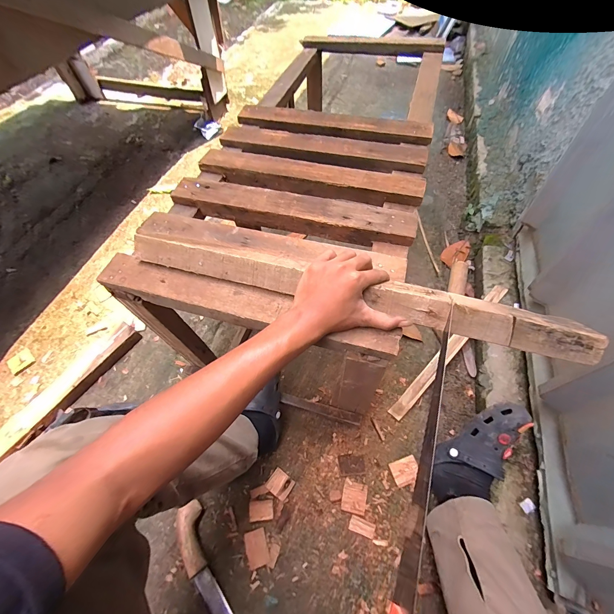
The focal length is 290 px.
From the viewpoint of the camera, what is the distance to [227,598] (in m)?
0.576

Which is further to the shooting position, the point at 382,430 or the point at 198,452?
the point at 382,430

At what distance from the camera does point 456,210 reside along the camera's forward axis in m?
1.149

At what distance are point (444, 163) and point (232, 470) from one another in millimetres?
1417

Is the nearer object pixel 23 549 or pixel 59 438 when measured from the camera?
pixel 23 549

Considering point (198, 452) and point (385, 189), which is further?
point (385, 189)

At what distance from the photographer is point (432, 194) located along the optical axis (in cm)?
120.0

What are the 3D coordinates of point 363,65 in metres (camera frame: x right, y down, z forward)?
(0.366, -1.570, 1.911)

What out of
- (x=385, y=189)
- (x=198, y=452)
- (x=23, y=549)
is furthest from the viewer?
(x=385, y=189)

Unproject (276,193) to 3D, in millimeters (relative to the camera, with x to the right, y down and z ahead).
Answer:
(-56, -211, 549)

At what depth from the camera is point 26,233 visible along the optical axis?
1183 millimetres

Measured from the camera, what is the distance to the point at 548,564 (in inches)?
20.11

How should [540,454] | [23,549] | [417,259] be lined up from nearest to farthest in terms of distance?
[23,549], [540,454], [417,259]

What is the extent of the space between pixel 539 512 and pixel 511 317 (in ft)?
1.541

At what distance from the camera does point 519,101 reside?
109.3 centimetres

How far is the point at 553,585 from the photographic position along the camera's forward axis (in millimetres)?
494

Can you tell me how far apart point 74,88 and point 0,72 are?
143.4 cm

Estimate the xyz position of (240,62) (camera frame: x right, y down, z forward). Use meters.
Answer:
(-0.449, -1.655, 1.994)

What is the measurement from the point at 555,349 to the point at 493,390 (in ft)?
1.412

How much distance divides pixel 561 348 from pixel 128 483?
1.503ft

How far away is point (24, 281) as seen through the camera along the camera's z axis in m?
1.074

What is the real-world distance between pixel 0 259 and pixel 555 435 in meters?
1.801

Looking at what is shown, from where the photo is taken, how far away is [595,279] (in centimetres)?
52.3
